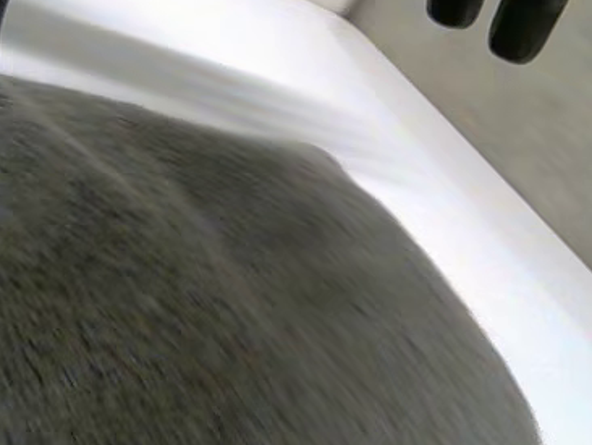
What is the depth value of the spot at pixel (563, 36)? Reply in plain English. Answer: It's about 732 mm away.
Compute the depth of the spot at pixel (532, 125) in camera coordinates. Reply in plain English. Answer: 750 mm or so.
Of the two, the spot at pixel (578, 280) and the spot at pixel (468, 33), which is closest to the camera? Reply in plain English. Answer: The spot at pixel (578, 280), I think.
Could you estimate how far the spot at pixel (508, 115) is from the camera? Reply in plain English. Answer: It's 772 mm away.
If you measured straight from the spot at pixel (508, 115) to the spot at pixel (532, 125) with a ruler, what would you get? Reply in plain English. Answer: About 34 mm apart.
Depth of the spot at pixel (432, 72) from the viewer? Reply in plain English. Answer: Around 855 mm.
how far away is the spot at pixel (432, 72) from the spot at pixel (578, 280)
Reply in plain English. Answer: The distance is about 350 mm.
